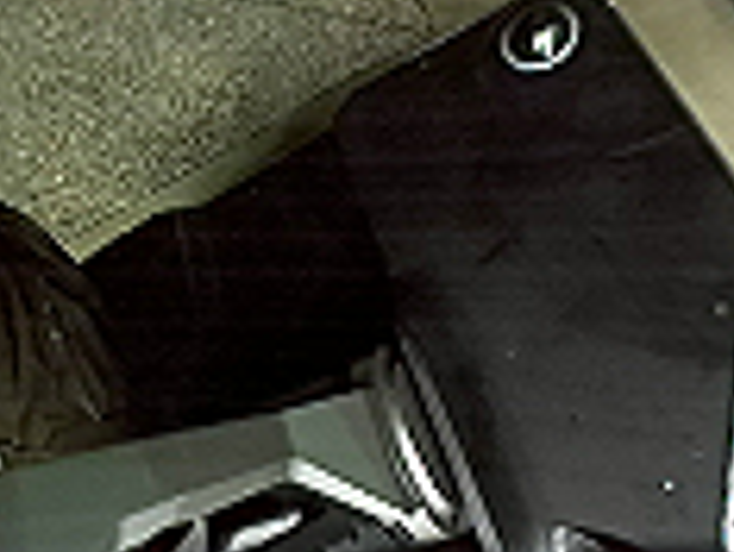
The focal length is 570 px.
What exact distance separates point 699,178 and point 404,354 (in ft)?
0.717

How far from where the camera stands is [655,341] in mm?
378

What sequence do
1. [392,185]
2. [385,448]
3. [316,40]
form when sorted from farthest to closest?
[316,40], [392,185], [385,448]

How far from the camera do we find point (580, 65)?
43.1cm

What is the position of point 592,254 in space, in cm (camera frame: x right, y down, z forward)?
(15.1, -1.5, 40.3)

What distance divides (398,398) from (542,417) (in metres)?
0.104

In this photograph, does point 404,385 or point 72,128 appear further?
point 72,128

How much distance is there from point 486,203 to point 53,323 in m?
0.310

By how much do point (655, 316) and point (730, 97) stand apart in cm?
34.9

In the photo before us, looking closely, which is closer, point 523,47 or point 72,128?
point 523,47

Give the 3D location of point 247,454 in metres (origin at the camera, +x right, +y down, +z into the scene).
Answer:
(-0.052, 0.078, 0.243)

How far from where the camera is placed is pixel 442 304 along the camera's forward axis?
432 mm

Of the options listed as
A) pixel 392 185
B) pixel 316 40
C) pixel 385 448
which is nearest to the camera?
pixel 385 448

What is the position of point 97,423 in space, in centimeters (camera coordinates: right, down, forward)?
(-16.5, 9.1, 33.3)

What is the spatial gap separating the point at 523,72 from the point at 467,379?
0.235 m

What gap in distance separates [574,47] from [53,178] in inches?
32.83

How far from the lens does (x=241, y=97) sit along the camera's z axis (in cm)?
83.2

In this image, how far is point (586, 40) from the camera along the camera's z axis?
43.2 cm

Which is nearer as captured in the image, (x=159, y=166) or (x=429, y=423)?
(x=429, y=423)

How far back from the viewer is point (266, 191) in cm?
52.4

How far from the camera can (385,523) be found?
325mm

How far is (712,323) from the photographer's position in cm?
36.9

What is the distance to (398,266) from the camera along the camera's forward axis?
452 millimetres
